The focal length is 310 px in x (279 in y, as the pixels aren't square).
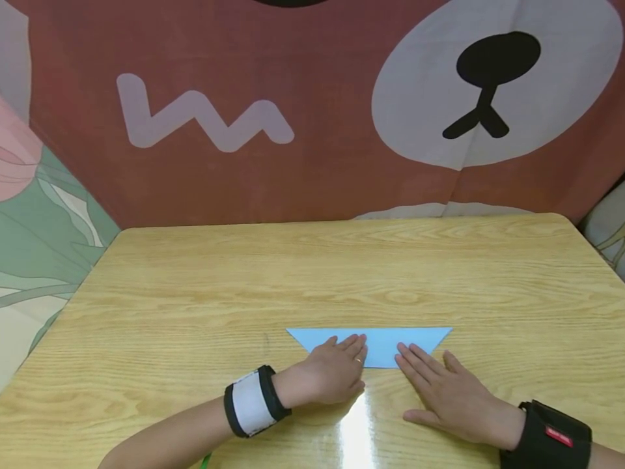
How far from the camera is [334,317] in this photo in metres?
0.513

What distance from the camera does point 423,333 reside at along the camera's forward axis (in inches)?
18.89

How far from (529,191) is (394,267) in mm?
315

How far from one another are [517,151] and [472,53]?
21.1 cm

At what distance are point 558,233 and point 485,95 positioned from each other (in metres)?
0.367

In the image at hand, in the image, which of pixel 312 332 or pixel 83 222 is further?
pixel 83 222

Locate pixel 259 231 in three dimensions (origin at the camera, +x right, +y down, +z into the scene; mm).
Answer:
(-118, -7, 691)

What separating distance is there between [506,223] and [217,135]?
0.607 meters

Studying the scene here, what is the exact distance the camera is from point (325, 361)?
37.1cm

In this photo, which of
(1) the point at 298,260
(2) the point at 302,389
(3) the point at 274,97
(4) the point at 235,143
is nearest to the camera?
(2) the point at 302,389

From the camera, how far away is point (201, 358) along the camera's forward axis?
484mm

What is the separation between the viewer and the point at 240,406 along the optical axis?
321mm

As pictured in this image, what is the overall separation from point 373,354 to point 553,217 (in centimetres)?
51.4

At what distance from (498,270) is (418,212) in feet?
0.645

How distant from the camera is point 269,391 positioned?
32.9 centimetres

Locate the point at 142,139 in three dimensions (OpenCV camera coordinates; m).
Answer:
(-0.298, -0.185, 0.548)

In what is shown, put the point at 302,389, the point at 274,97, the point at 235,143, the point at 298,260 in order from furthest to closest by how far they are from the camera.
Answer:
the point at 298,260 → the point at 235,143 → the point at 274,97 → the point at 302,389

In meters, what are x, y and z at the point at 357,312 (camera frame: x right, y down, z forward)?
(0.077, 0.146, 0.519)

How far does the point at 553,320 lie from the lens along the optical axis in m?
0.478

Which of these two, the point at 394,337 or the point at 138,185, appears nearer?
the point at 394,337

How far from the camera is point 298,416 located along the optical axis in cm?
39.7

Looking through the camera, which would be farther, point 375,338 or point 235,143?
point 235,143

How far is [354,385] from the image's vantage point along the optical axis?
386 mm
